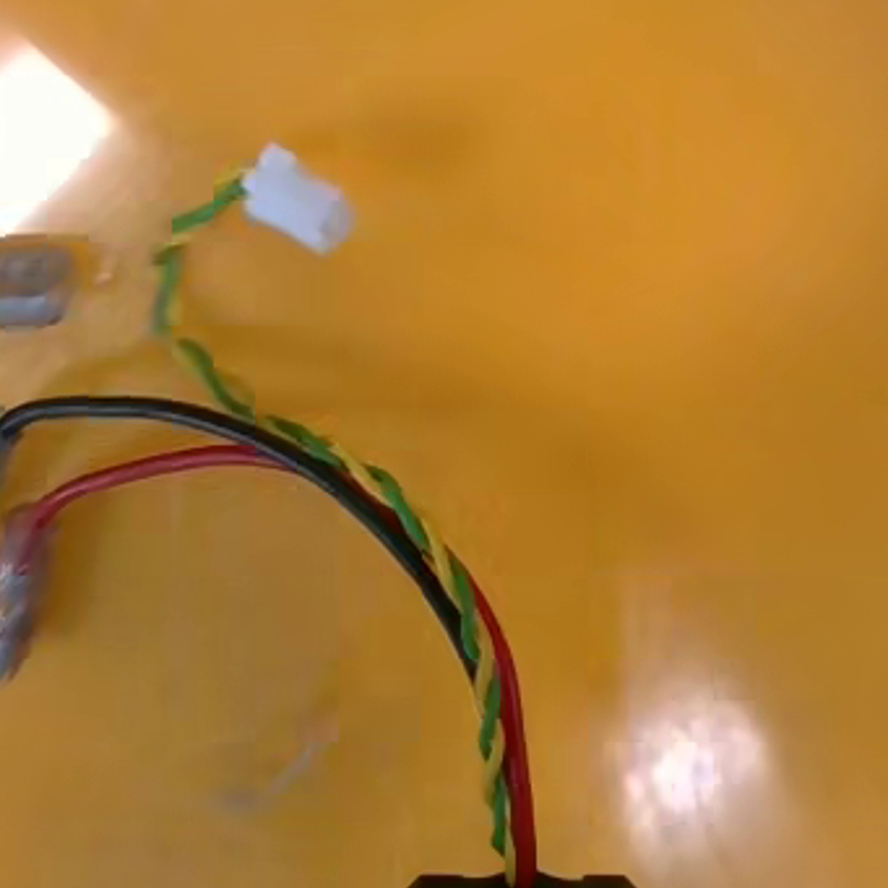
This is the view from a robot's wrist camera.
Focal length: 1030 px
Input: To reach the small white connector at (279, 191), which vertical direction in the picture must the metal terminal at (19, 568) travel?
A: down
B: up
Output: B: up
Input: The metal terminal is where the small white connector has to end up. Which way does it move, left or right?
A: left
B: right
Output: A: left
